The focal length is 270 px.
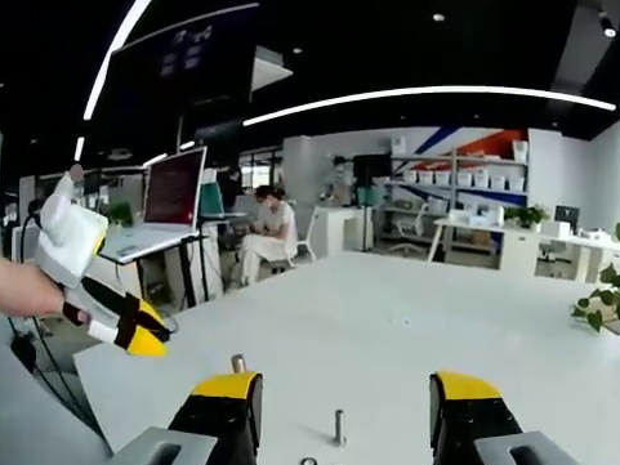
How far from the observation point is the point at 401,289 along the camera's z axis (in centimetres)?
78.9

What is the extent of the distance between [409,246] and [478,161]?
7.524 feet

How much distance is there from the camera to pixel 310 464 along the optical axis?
22.4 centimetres

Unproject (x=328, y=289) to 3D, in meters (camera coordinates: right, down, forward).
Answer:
(0.054, 0.172, 0.814)

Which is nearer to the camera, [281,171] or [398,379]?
[398,379]

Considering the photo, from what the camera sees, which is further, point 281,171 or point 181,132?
point 281,171

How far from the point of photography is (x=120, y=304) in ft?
0.86

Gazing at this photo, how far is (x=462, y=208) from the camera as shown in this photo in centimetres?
481.5

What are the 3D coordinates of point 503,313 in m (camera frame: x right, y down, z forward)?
(0.503, 0.206, 0.558)

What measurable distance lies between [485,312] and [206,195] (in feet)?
7.10

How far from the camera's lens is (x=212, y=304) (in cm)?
69.6

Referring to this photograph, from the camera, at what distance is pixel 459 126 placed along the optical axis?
15.691ft

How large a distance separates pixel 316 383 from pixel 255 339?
187mm

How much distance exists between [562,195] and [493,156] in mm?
1637

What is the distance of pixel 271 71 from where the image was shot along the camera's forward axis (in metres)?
3.20

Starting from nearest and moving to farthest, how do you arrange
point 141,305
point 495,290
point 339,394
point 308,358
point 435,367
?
point 141,305, point 339,394, point 435,367, point 308,358, point 495,290

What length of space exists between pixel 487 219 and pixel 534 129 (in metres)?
3.03

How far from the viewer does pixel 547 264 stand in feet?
10.02

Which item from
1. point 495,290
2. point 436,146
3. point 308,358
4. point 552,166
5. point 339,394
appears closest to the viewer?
point 339,394

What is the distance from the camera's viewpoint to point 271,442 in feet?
0.85

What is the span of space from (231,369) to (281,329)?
0.560ft

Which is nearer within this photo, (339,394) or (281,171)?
(339,394)

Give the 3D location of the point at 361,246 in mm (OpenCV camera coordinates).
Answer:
(830, 225, 4331)
